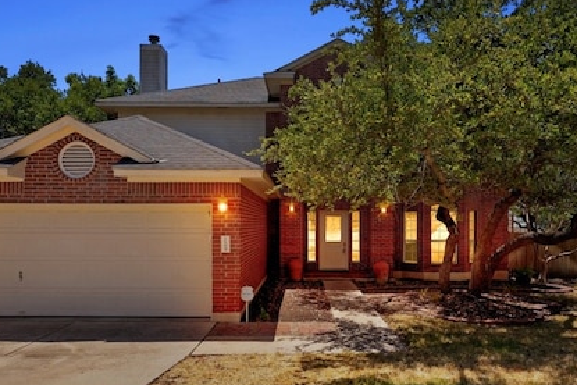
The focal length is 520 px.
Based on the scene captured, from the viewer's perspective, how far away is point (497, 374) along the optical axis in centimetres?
686

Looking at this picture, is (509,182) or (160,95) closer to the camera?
(509,182)

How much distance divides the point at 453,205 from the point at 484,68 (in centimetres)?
374

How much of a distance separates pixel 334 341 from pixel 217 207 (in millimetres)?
3207

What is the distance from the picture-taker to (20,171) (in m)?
9.54

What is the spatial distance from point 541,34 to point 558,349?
518 centimetres

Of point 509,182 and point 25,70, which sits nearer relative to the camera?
point 509,182

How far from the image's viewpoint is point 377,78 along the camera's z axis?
8.30 meters

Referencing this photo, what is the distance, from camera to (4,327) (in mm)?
9150

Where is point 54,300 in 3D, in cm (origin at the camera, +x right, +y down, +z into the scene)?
(-458, 212, 995)

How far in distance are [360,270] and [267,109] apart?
6.10 m

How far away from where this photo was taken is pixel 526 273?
15423 millimetres

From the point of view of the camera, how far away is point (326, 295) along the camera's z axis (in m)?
13.2

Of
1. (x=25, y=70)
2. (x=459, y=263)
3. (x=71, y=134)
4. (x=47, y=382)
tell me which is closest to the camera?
(x=47, y=382)

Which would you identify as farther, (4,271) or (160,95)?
(160,95)

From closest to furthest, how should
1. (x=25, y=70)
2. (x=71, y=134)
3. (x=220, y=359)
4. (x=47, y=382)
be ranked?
(x=47, y=382) < (x=220, y=359) < (x=71, y=134) < (x=25, y=70)

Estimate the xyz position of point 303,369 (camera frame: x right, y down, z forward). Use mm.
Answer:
(196, 2371, 7037)

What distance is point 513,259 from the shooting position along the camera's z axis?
1652 cm

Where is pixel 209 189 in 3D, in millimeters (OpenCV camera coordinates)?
(-1509, -55, 9744)

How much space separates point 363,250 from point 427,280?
81.2 inches

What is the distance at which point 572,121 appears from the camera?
871 centimetres

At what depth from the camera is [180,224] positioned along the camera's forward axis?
997 cm

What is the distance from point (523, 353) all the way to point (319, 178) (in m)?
4.29
